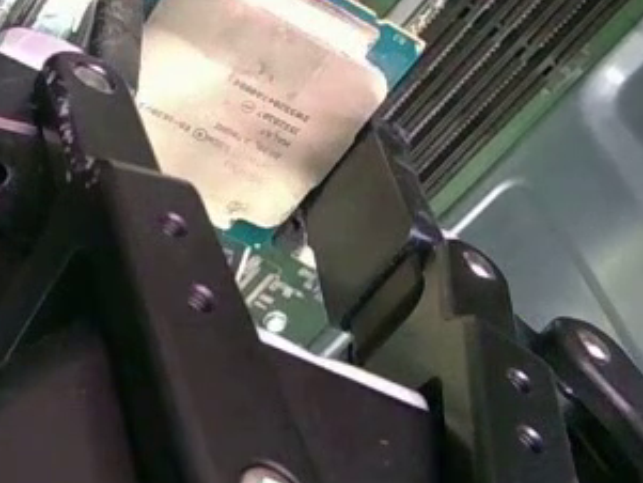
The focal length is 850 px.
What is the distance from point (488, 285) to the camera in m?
0.123

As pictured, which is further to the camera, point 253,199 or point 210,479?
point 253,199

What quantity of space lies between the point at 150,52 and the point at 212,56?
0.010m

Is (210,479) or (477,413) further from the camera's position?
(477,413)

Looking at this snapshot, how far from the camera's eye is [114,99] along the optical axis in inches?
4.17

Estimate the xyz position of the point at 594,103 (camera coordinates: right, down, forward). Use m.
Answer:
(0.074, -0.038, 0.243)

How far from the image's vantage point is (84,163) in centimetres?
9.0

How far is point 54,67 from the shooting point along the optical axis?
0.349 ft

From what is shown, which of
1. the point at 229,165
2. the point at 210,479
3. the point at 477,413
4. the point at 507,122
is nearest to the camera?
the point at 210,479

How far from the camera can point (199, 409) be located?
6.7 centimetres

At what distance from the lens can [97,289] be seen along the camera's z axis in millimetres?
81

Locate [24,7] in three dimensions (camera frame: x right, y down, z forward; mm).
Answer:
(-77, -60, 206)

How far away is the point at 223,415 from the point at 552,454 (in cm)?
4.0

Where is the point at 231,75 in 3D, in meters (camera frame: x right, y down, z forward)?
(-0.015, -0.028, 0.139)

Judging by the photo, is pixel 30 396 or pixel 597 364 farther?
pixel 597 364

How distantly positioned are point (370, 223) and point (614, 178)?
10.9 centimetres

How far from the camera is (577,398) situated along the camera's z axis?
0.380ft

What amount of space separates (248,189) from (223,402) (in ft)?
0.291

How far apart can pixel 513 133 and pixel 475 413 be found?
6.83 inches

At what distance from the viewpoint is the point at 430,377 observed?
104 millimetres

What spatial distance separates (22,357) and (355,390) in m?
0.036

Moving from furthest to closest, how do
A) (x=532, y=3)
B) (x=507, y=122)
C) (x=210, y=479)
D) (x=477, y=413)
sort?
(x=507, y=122), (x=532, y=3), (x=477, y=413), (x=210, y=479)

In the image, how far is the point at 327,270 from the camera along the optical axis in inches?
5.68
